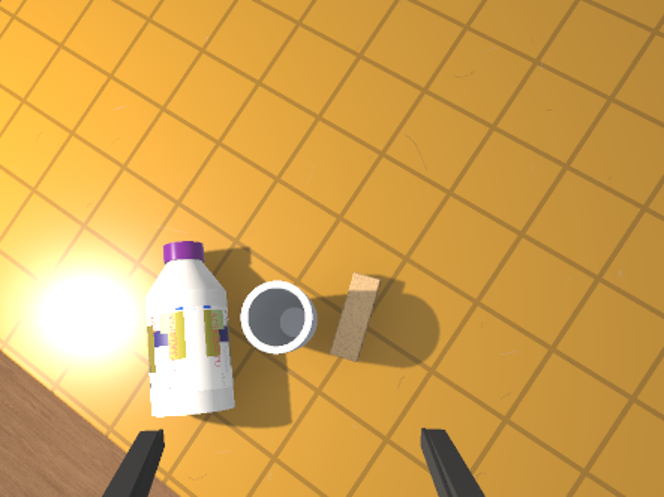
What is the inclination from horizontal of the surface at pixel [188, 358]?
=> About 17°
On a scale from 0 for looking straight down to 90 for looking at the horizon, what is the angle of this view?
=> About 12°
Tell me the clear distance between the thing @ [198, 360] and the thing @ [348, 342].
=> About 7.2 centimetres
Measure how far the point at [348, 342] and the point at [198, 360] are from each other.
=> About 10.7 centimetres
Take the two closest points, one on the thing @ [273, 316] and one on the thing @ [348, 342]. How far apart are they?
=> About 1.5 centimetres
